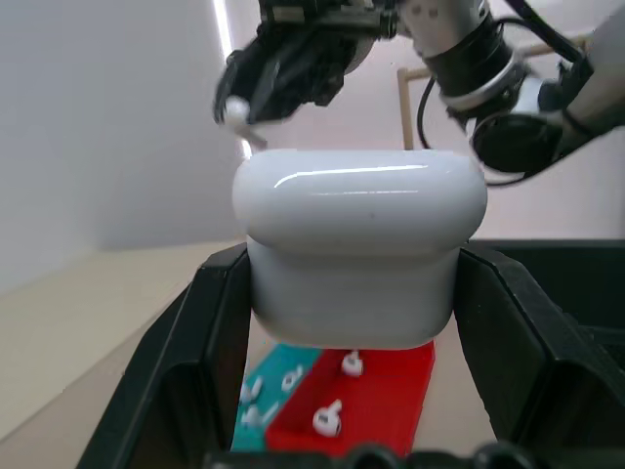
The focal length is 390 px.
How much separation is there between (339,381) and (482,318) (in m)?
0.255

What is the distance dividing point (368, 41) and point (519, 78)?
14.5cm

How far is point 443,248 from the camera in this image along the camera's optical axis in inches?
3.04

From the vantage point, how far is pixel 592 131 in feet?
0.924

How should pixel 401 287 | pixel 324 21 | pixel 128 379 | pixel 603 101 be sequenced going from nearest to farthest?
pixel 128 379
pixel 401 287
pixel 324 21
pixel 603 101

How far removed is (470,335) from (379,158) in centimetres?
4.3

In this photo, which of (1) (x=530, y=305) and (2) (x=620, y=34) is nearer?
(1) (x=530, y=305)

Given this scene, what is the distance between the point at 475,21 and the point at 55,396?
0.467 metres

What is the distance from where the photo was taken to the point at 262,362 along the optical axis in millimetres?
344

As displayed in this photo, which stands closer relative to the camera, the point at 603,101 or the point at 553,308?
the point at 553,308

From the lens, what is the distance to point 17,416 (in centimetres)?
33.0

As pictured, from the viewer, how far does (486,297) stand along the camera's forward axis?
76mm

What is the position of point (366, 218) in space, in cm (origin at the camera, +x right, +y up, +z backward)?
(1.0, 0.3, -7.3)

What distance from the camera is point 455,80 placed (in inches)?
11.35

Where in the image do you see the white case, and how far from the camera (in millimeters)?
[360, 244], 77 millimeters

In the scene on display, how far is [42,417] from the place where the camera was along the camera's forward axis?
323 mm

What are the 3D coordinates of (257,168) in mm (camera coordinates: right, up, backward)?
(-11, 13, -76)

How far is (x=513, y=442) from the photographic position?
6.6cm
